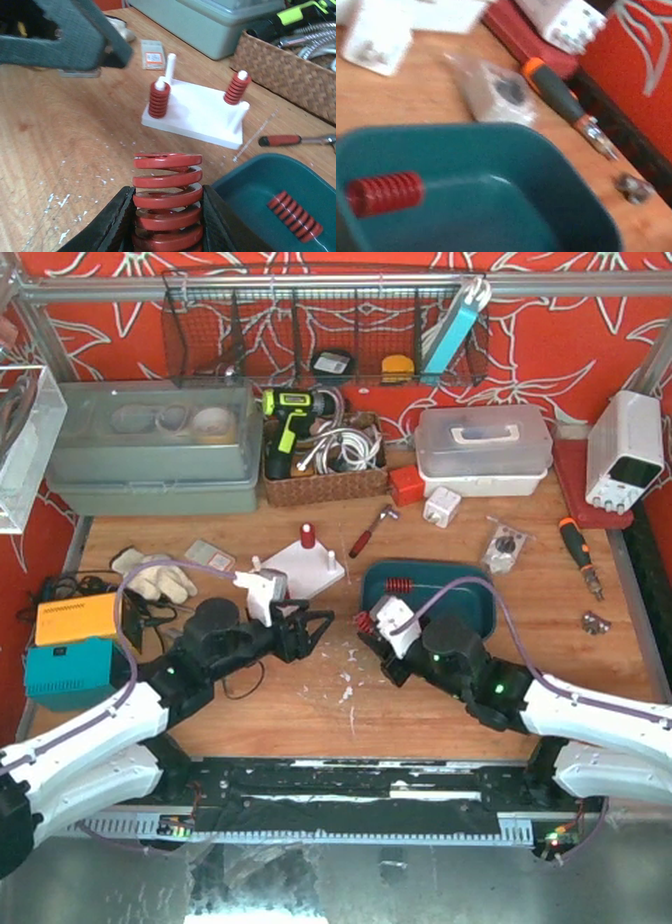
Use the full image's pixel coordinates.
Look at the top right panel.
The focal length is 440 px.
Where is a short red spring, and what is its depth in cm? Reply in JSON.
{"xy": [384, 191], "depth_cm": 32.2}
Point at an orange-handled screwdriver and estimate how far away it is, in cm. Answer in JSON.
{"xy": [557, 97], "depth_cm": 62.7}
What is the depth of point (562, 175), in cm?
42.7
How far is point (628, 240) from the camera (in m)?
0.527
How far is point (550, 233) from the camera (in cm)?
43.7
